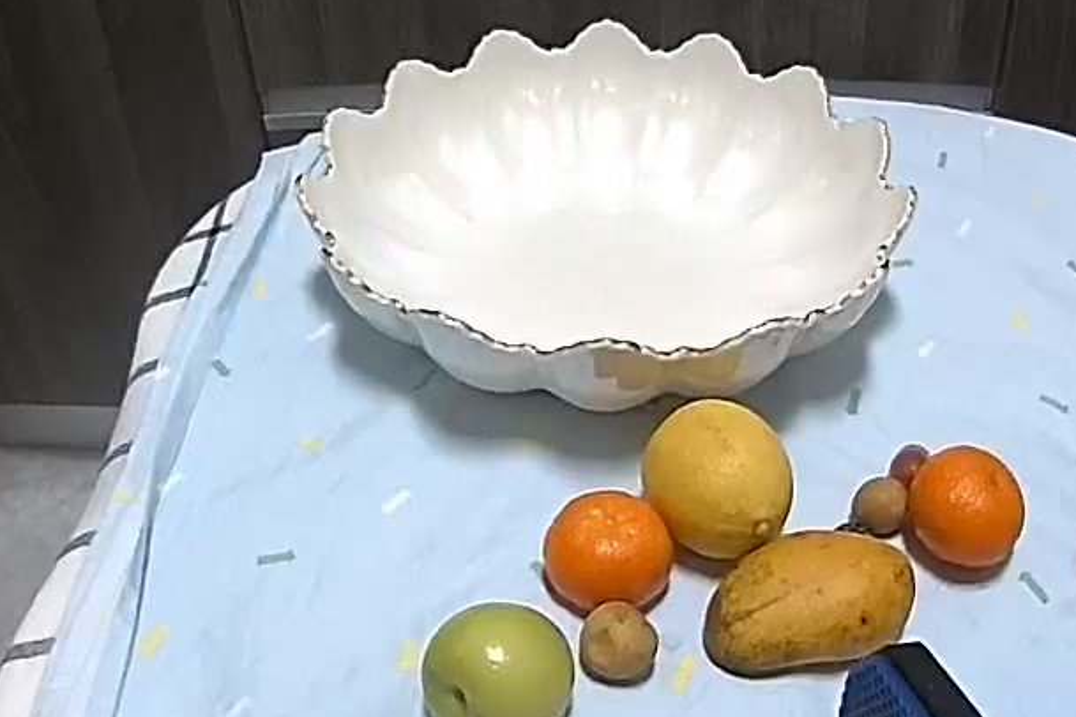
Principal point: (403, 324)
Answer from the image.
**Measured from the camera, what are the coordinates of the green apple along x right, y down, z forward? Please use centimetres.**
(3.0, 10.2, 32.2)

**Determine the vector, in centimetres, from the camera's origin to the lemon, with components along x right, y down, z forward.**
(11.3, 4.7, 36.7)

